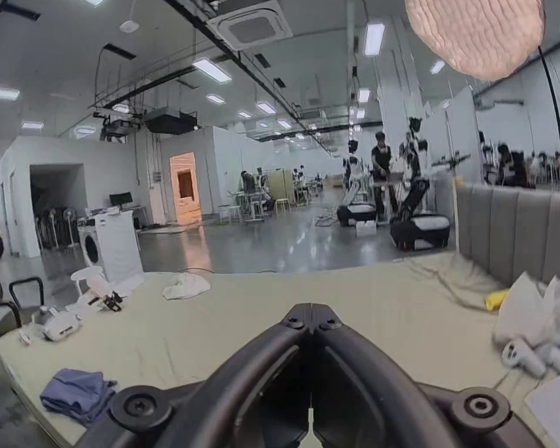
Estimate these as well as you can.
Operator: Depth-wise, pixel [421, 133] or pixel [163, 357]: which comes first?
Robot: pixel [163, 357]
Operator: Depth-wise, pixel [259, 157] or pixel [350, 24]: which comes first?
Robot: pixel [350, 24]
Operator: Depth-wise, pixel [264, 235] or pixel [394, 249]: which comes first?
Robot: pixel [394, 249]
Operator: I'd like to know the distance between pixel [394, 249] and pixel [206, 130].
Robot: ~6.68 m
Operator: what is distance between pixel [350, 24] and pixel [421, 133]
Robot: ~3.50 m
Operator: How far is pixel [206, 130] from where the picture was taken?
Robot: ~7.23 m
